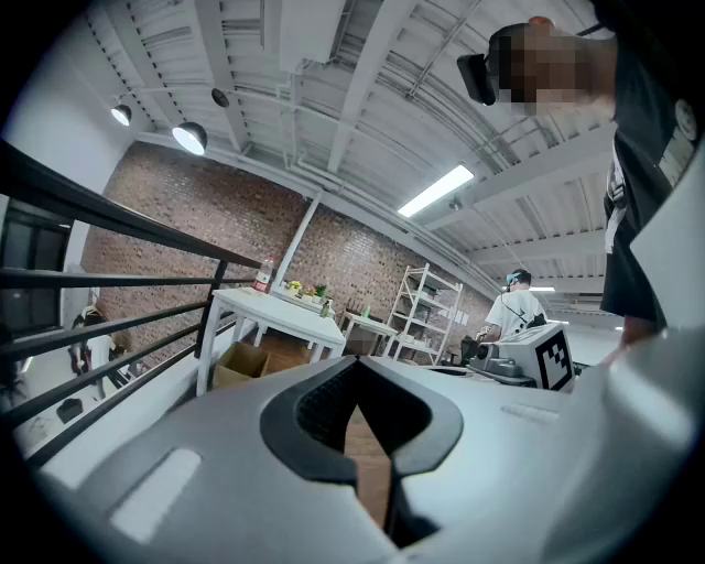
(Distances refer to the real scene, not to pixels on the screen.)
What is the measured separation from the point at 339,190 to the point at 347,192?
11.9cm

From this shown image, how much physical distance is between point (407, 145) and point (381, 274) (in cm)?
193.6

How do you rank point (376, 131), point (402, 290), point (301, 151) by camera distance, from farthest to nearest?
point (402, 290) → point (301, 151) → point (376, 131)

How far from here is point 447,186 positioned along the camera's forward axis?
1358 mm

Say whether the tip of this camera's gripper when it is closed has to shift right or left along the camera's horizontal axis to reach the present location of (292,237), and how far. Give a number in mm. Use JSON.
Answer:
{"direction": "left", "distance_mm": 981}

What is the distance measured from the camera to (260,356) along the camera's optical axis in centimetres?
115.2

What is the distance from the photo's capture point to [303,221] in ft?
7.917

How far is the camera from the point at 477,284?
337.6cm

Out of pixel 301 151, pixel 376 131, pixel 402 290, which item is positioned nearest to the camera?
pixel 376 131

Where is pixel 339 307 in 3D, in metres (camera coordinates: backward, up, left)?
(-2.661, -0.458, 0.243)

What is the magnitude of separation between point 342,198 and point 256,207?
1.396m

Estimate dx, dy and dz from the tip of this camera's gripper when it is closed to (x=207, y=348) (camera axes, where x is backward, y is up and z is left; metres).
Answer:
(-0.591, -0.328, 0.821)

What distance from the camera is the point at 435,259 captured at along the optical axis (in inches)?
120.79

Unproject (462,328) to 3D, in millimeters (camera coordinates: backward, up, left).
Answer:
(-3306, -1115, -2429)

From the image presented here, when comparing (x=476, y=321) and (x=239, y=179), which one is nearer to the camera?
(x=239, y=179)

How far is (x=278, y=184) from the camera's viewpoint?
7.743ft

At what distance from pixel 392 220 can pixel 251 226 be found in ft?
7.295

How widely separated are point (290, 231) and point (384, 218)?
158.1 cm

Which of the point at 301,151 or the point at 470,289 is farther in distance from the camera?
the point at 470,289

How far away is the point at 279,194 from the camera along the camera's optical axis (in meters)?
2.374

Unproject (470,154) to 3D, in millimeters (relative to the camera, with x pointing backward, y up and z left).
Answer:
(-1249, 1279, -1184)

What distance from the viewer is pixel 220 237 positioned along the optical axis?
7.013 feet

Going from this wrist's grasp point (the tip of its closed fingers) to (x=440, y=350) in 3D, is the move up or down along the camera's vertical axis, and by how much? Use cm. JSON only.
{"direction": "down", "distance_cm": 119.9}

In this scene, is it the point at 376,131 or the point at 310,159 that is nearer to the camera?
the point at 376,131

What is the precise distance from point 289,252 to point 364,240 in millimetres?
1226

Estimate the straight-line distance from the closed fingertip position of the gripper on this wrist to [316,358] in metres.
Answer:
1.347

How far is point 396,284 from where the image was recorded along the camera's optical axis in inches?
114.43
